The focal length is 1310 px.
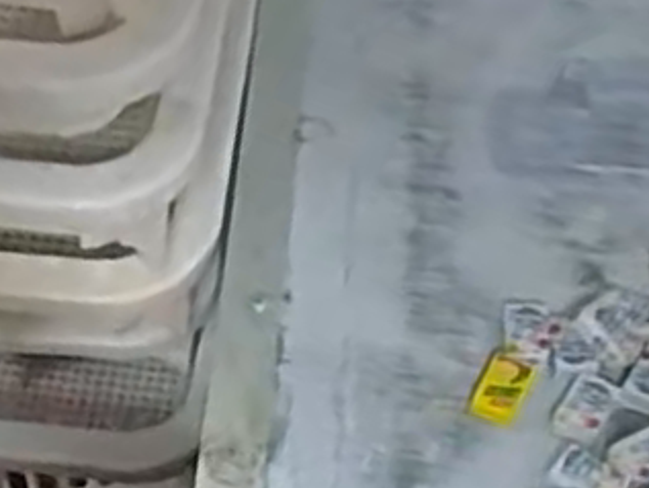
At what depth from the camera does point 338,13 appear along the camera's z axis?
64.2cm

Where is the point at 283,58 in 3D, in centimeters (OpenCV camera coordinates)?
(-2.0, -8.7, 62.7)

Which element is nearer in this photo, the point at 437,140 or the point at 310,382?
the point at 310,382

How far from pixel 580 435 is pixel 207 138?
18.2 cm

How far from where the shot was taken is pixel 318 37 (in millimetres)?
633

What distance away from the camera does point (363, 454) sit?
481 millimetres

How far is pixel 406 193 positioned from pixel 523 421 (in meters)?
0.122

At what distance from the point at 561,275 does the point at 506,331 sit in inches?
1.52

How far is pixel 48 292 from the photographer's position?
1.710 feet

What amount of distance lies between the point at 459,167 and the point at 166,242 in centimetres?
13.7

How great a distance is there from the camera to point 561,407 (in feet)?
1.620

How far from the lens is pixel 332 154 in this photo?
0.584 m

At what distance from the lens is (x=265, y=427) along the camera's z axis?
19.17 inches

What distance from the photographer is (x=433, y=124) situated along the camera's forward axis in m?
0.596

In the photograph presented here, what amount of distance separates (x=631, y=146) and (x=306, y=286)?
161mm

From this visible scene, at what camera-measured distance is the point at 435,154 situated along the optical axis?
585 millimetres

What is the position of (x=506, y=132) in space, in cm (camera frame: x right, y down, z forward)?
(7.9, -4.8, 59.1)

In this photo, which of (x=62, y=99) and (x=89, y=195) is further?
(x=89, y=195)

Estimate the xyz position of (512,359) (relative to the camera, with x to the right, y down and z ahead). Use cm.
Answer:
(7.1, 4.4, 50.3)

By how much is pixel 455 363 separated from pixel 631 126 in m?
0.154

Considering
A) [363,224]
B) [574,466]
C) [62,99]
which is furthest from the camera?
[363,224]

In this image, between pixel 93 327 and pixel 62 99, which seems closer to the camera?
pixel 62 99

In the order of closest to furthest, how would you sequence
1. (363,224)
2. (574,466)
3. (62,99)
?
(62,99) → (574,466) → (363,224)
